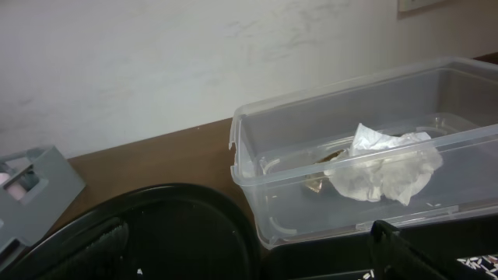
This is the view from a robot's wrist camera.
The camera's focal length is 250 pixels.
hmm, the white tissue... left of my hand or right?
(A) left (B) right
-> (B)
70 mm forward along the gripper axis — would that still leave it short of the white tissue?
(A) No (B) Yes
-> (B)
